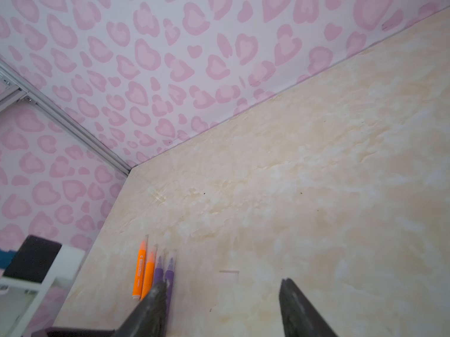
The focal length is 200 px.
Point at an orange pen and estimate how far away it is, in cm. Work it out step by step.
Location: (139, 271)
Opposite edges: (136, 299), (143, 239)
Size in pixels = sqrt((143 - 136)^2 + (299 - 239)^2) = 60 px
True size: about 12.3 cm
Depth = focal length * true size / size in pixels = 200 * 12.3 / 60 = 41.0 cm
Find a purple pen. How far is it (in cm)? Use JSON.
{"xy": [169, 274], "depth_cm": 36.1}
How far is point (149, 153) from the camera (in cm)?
79.1
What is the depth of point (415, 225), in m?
0.22
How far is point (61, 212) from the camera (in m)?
0.64
